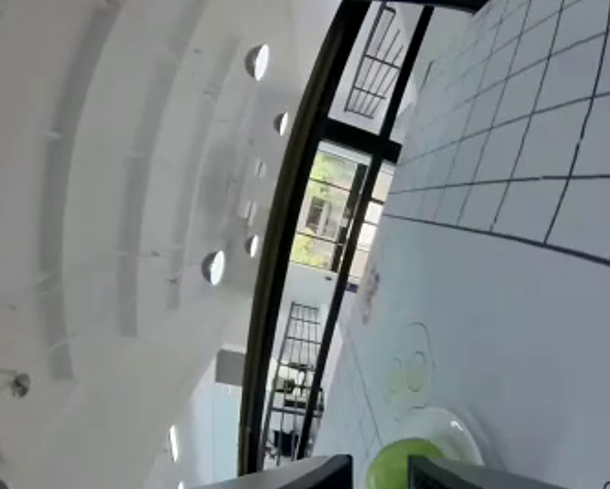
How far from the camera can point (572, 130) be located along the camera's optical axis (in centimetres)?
14.2

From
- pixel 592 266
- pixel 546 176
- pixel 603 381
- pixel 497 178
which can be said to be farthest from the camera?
pixel 497 178

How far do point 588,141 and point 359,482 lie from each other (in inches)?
19.85

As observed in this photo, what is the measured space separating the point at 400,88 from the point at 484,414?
85.2 cm

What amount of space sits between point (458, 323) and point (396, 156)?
624mm

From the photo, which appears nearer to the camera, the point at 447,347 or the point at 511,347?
the point at 511,347

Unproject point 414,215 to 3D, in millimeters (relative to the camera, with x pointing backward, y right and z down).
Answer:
(-428, 172, -52)

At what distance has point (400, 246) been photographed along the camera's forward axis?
0.456 metres

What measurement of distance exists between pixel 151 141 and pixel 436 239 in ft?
14.546

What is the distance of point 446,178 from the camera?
0.346 m

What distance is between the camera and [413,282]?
0.358 meters

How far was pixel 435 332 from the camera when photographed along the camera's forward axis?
0.260 meters

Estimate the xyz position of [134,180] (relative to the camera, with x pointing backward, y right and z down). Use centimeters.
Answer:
(-371.8, -227.5, -91.4)

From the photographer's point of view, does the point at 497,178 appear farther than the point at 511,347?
Yes

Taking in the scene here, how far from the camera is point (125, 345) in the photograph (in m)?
3.739

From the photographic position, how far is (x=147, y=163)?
3.895m

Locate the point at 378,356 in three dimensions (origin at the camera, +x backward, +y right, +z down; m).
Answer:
(-0.413, 0.115, 0.180)

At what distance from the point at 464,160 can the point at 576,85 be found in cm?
16.3

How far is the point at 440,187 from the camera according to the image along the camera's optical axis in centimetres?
35.7

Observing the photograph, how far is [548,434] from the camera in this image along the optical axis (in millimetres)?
90

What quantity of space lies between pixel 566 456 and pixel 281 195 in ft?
2.485

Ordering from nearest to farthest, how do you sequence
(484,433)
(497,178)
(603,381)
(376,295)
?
(603,381) → (484,433) → (497,178) → (376,295)

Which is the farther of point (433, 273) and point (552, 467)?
point (433, 273)
